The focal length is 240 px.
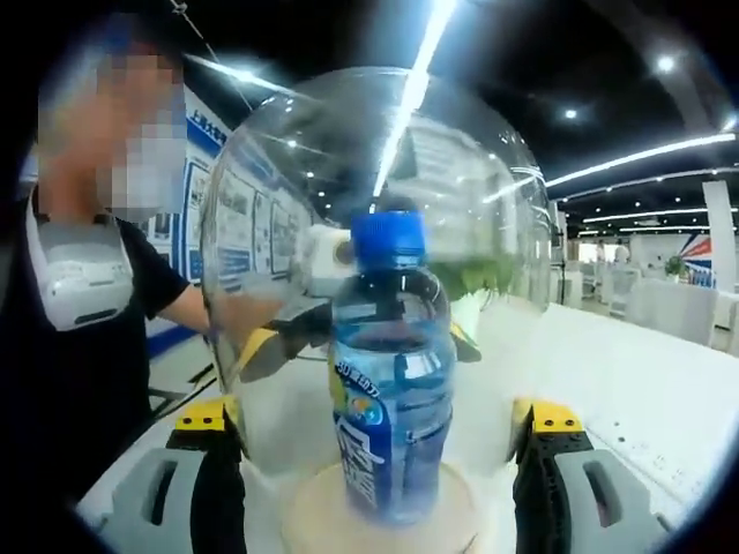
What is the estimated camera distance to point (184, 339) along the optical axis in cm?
161.5

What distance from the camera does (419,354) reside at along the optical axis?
98 mm

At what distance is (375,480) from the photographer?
0.10 m

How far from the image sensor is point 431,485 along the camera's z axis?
10.9 centimetres

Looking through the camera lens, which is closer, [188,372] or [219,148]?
[188,372]

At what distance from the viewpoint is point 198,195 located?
1.68m

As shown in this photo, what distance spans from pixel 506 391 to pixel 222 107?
318.3cm

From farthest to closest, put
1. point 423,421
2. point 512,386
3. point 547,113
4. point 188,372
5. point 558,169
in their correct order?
point 558,169 → point 547,113 → point 188,372 → point 512,386 → point 423,421

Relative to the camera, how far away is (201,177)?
169.3cm

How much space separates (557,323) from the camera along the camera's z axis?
64.1 cm

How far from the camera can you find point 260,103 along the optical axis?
80.34 inches

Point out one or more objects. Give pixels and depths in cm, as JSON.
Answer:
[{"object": "Mizone bottle", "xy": [390, 381], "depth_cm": 9.4}]

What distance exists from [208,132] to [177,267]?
4.552 feet

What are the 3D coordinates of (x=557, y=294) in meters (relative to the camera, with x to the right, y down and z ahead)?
(2.789, 0.175, 3.110)

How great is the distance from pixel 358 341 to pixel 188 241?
225.5cm

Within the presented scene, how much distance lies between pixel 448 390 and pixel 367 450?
0.05m

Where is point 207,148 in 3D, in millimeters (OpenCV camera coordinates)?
(-1695, -1336, 1687)

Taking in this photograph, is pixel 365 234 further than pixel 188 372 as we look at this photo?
No
